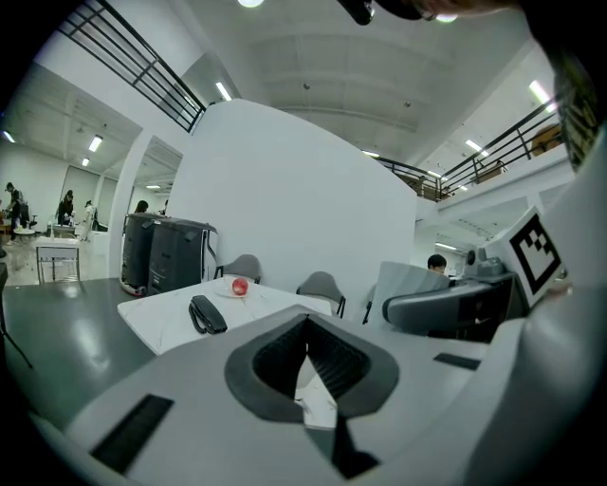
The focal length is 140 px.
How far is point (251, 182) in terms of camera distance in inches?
69.85

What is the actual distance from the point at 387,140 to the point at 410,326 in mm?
6818

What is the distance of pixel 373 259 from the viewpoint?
158.8cm

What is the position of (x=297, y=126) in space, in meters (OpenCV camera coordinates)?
(-0.103, -1.718, 1.759)

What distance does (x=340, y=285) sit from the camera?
1.61m

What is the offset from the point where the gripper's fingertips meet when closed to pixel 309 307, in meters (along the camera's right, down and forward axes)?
(0.019, 0.273, 0.590)

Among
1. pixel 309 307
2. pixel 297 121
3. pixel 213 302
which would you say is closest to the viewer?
pixel 213 302

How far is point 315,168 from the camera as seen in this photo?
1701 mm

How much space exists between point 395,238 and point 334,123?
5.38 metres

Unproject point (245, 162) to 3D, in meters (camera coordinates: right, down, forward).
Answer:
(-0.845, -1.157, 1.804)

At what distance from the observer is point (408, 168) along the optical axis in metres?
3.04

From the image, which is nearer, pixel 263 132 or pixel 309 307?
pixel 309 307

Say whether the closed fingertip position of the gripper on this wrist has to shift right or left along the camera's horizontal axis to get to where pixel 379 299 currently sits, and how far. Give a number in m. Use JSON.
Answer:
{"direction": "right", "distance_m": 0.066}

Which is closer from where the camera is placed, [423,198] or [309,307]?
[309,307]

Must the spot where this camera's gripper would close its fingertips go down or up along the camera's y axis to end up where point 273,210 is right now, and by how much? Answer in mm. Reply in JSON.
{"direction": "up", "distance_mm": 467}

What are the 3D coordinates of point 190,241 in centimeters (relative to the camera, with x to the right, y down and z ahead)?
(-110.1, -2.0, 116.9)

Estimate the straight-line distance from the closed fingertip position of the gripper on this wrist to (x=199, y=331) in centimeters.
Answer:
41.5

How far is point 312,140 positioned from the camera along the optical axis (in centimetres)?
172.5

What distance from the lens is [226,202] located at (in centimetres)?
179.8

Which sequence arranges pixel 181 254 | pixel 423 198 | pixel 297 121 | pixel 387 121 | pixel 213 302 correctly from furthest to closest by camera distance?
pixel 387 121
pixel 423 198
pixel 297 121
pixel 181 254
pixel 213 302

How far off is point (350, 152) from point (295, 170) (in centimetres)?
77.7

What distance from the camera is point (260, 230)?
1.73 m

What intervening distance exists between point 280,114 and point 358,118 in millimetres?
3921

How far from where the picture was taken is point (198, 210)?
6.043ft

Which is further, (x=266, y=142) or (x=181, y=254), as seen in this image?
(x=266, y=142)

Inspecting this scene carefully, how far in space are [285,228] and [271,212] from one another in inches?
10.91

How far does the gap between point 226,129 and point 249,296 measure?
274.7 centimetres
